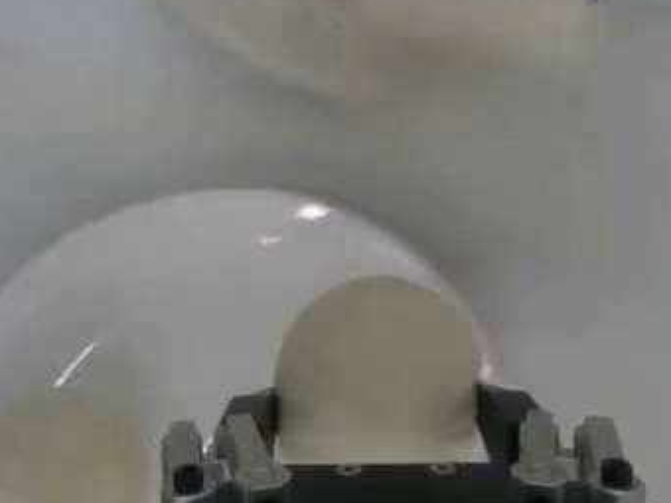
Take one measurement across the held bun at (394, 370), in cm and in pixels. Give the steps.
Real size ≈ 6.9 cm
Edge pixels: (275, 370), (478, 370)
Size in the image = 478 − 275 = 203 px
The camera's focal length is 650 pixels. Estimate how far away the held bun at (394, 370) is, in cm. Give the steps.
Depth = focal length × real size ÷ size in the image = 650 × 6.9 ÷ 203 = 22.1 cm
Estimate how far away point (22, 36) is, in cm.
33.7
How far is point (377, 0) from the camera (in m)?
0.188
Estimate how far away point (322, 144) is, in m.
0.383
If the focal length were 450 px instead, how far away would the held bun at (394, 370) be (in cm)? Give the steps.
Depth = focal length × real size ÷ size in the image = 450 × 6.9 ÷ 203 = 15.3 cm
